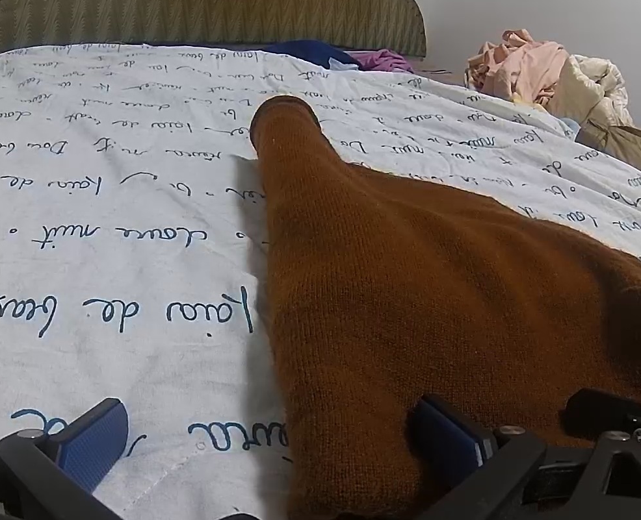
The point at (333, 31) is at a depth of 1.795 m.
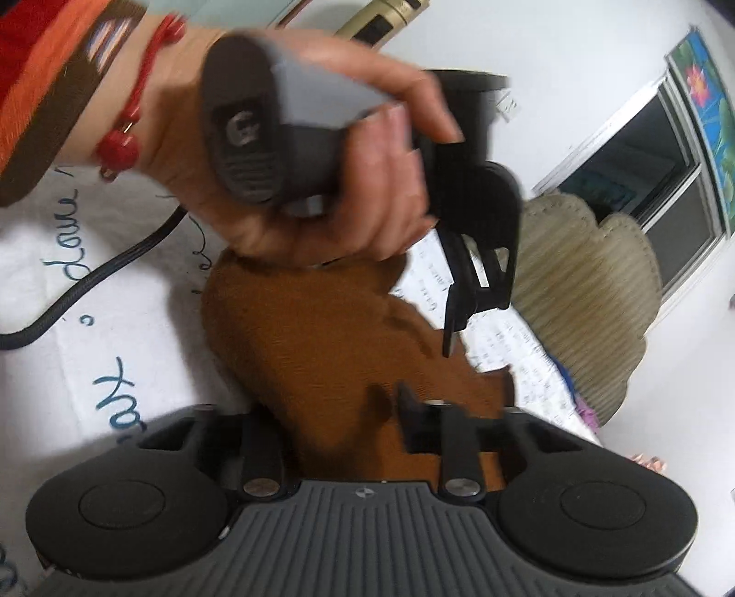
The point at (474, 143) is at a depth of 0.139 m.
